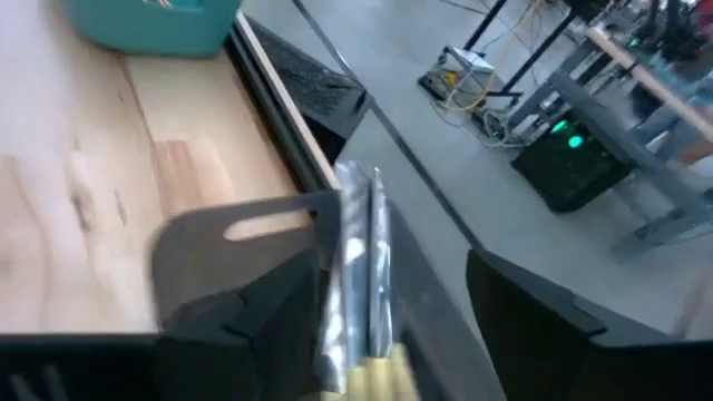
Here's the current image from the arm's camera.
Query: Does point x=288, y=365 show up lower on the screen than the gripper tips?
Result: Yes.
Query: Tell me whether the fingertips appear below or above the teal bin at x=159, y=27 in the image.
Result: In the image, the fingertips are below the teal bin at x=159, y=27.
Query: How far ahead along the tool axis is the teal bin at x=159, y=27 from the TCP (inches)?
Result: Still 9.1 in.
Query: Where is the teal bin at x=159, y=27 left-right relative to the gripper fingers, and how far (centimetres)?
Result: I'd say 17.8 cm to the left.
